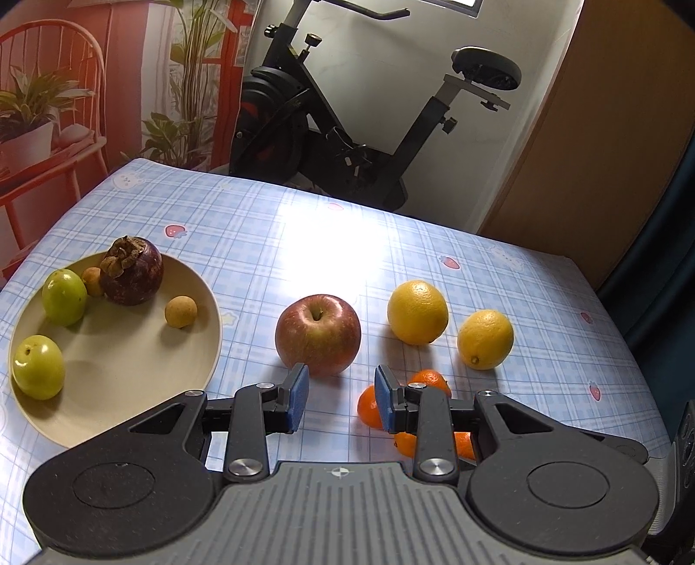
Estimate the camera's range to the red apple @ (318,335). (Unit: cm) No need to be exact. I'd say 22 centimetres.
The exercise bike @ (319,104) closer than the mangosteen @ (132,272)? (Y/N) N.
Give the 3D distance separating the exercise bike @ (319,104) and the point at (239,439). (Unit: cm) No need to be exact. Best guess: 109 centimetres.
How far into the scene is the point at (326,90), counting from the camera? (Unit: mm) It's about 1159 millimetres away.
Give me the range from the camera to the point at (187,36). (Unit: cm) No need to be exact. Close to 59 centimetres.
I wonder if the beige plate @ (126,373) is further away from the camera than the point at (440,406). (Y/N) Y.
